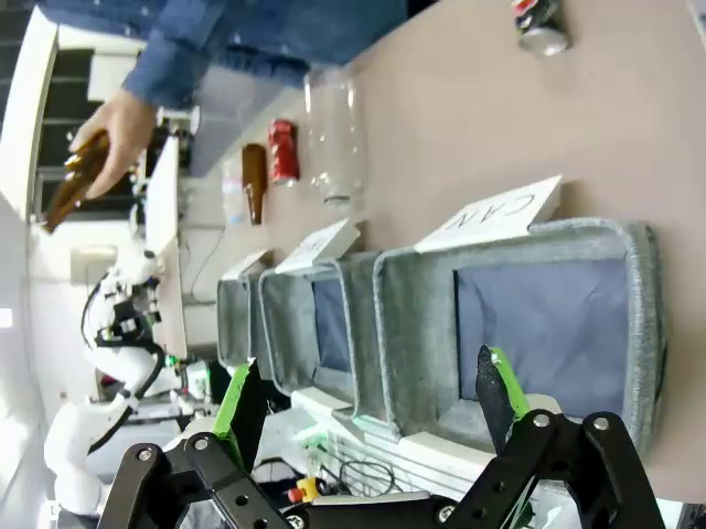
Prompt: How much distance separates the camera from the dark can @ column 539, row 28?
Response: 30.2 centimeters.

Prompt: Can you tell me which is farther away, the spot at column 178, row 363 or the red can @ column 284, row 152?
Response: The spot at column 178, row 363.

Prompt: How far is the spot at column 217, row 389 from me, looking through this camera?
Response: 190.6 centimeters.

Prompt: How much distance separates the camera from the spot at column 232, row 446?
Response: 10.5 centimeters.

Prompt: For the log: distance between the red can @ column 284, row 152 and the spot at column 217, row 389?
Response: 151.5 centimeters.

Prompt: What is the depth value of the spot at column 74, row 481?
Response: 62.4 centimeters.

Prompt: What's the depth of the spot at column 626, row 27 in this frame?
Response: 26.8 centimeters.

